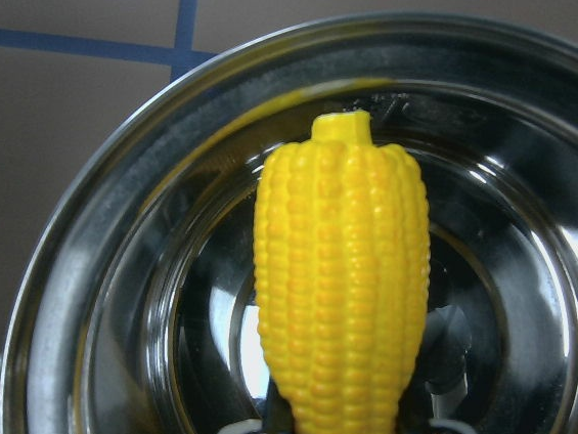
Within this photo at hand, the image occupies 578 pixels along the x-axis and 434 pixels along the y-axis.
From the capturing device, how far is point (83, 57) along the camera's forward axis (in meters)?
0.282

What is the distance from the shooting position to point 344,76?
0.524 ft

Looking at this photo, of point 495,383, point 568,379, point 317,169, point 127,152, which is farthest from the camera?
point 495,383

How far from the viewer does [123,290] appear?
0.164 metres

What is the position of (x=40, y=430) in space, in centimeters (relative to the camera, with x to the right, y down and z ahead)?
(-7.5, 6.5, 14.3)

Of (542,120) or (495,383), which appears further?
(495,383)

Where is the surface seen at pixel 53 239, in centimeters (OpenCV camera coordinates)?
(-6.9, 0.6, 14.0)

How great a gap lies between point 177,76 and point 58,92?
0.231ft

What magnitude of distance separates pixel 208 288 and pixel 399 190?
0.119 m

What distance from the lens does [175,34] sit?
0.279m

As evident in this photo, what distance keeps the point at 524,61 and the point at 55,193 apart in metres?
0.251

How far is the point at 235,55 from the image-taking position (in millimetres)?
147

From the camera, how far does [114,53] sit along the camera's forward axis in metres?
0.281

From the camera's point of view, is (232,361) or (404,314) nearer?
(404,314)

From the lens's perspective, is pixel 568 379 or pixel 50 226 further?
pixel 568 379

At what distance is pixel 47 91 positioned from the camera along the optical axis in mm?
282

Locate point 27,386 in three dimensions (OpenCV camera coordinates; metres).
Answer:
(-0.078, 0.050, 0.142)

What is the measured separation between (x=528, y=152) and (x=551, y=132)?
16mm

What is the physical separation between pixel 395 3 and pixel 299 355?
22.6cm

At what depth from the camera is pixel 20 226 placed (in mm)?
282

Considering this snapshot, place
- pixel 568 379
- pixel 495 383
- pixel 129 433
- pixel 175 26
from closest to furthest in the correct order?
pixel 129 433 → pixel 568 379 → pixel 495 383 → pixel 175 26

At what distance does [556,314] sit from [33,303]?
0.676 ft

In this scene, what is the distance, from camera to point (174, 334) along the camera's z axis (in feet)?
0.676
